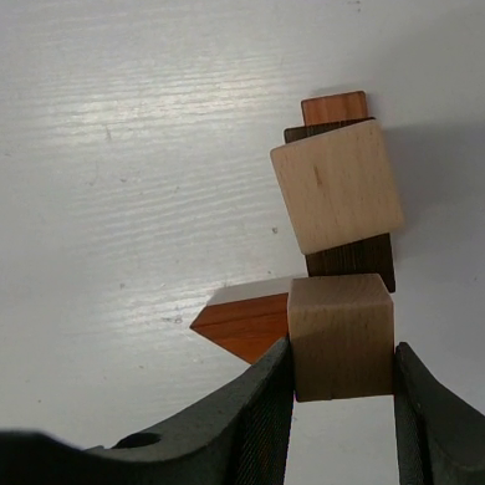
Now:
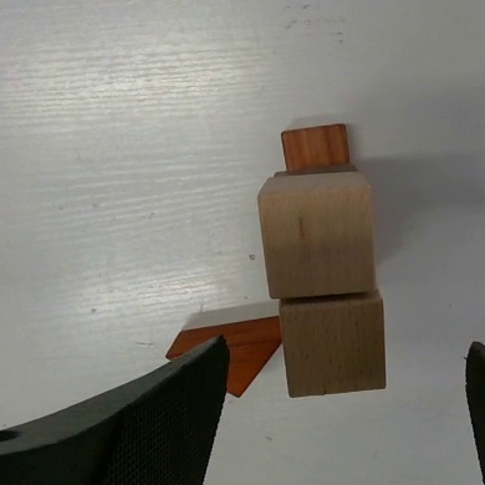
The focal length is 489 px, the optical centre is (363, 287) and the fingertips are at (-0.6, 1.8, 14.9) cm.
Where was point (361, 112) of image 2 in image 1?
[380, 79]
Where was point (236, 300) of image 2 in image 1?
[260, 274]
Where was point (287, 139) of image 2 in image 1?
[307, 108]
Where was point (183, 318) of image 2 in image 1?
[208, 294]
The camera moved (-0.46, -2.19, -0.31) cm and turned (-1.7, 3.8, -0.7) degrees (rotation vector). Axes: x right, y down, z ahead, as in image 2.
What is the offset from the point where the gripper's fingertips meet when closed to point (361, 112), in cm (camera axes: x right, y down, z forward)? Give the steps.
In image 1: (380, 79)
Lens distortion: small
Without the rotation = (380, 79) rotated by (1.7, -3.8, 0.7) degrees = (350, 62)
Parallax in y = 62 - 112 = -50 px
Pixels from centre = 62 - 287 = -225 px
Depth = (focal length · move down - pixels from centre · move ahead) / parallax = (489 · (-2.19) - (-225) · (-0.31)) / (-50) = (-1070.91 - 69.75) / (-50) = -1140.66 / (-50) = 22.8 cm
Right of the camera = (x - centre x) · depth / focal length = (361 - 363) · 22.8 / 489 = -0.1 cm
Down from the camera = (y - centre y) · depth / focal length = (112 - 287) · 22.8 / 489 = -8.2 cm
From the fingertips = (right, down, depth) - fingertips = (-0.1, -8.2, 22.8) - (-0.6, 1.8, 14.9) = (0.5, -10.0, 7.9) cm
Between the fingers? no
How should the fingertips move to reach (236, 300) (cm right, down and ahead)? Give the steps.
In image 1: (260, 274)
Lens distortion: small
Without the rotation = (260, 274) rotated by (1.7, -3.8, 0.7) degrees = (226, 258)
Parallax in y = 258 - 300 = -42 px
Pixels from centre = 258 - 287 = -29 px
Depth = (focal length · move down - pixels from centre · move ahead) / parallax = (489 · (-2.19) - (-29) · (-0.31)) / (-42) = (-1070.91 - 8.99) / (-42) = -1079.9 / (-42) = 25.7 cm
Right of the camera = (x - centre x) · depth / focal length = (236 - 363) · 25.7 / 489 = -6.7 cm
Down from the camera = (y - centre y) · depth / focal length = (300 - 287) · 25.7 / 489 = 0.7 cm
From the fingertips = (right, down, depth) - fingertips = (-6.7, 0.7, 25.7) - (-0.6, 1.8, 14.9) = (-6.1, -1.1, 10.8) cm
Between the fingers? no
